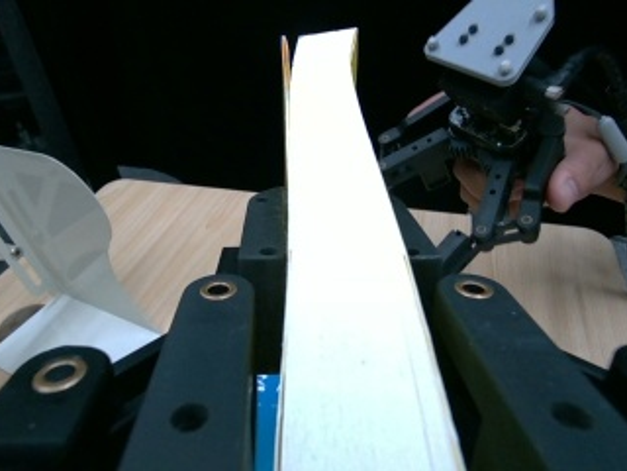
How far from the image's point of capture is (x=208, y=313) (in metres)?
0.068

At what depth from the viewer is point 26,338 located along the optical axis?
0.369 metres

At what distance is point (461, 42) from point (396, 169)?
3.16 inches

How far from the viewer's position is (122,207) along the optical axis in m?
0.526

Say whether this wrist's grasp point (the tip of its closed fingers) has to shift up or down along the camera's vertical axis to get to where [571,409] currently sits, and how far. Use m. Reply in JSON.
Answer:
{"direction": "down", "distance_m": 0.019}

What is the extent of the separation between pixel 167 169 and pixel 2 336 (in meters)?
1.070

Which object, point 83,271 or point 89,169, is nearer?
point 83,271

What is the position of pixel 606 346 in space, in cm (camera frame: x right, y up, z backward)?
(22.2, -8.4, -33.2)

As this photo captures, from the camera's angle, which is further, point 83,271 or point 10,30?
point 10,30

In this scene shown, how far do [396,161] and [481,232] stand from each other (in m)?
0.072

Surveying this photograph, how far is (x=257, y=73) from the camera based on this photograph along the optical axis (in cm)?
99.9

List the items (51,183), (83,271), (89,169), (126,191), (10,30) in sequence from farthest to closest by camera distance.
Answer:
1. (89,169)
2. (10,30)
3. (126,191)
4. (83,271)
5. (51,183)

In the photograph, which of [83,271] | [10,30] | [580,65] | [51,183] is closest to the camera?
[580,65]

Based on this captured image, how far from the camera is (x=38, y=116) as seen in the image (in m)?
1.271

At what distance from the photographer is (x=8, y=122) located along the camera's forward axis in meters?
1.767

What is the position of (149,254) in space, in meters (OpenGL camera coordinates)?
(-0.177, -0.020, -0.451)

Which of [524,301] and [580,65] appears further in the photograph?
[524,301]

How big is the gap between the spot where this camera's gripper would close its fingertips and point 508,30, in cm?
17.6

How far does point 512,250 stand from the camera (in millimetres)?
418

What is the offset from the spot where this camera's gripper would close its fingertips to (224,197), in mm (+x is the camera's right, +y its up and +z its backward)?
(-116, 50, -414)

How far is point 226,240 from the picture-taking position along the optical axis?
462 millimetres

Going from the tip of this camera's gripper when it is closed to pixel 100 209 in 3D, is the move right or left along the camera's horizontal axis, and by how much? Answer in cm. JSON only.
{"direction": "left", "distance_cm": 14.9}

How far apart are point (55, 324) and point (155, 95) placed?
3.217ft

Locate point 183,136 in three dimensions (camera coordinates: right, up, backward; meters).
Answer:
(-0.390, 0.296, -1.252)

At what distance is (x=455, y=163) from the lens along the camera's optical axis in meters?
0.289

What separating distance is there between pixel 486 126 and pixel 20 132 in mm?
2173

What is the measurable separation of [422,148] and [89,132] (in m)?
1.334
